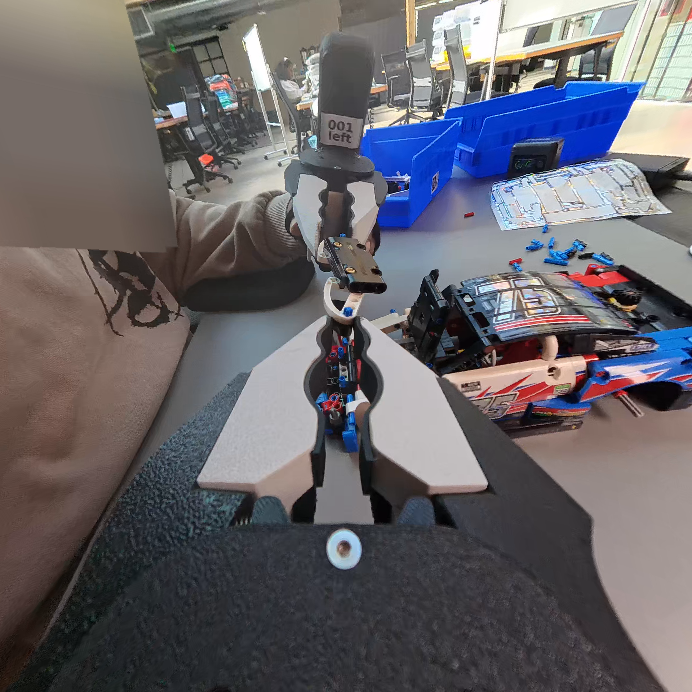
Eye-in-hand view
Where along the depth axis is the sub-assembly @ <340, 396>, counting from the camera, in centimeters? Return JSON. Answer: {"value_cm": 22.2}
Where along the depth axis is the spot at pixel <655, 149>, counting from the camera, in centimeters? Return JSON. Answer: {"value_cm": 243.5}
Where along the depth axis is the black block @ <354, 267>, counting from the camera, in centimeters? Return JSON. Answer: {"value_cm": 16.0}
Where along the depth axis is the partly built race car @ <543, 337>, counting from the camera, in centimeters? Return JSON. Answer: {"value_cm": 17.5}
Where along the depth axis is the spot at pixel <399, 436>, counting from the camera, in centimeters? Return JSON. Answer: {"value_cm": 7.4}
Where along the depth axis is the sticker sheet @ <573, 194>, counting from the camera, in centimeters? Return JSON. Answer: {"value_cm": 43.3}
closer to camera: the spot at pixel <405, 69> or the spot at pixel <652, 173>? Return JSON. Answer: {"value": "spot at pixel <652, 173>"}
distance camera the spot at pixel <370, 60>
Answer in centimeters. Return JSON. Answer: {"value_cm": 23.3}
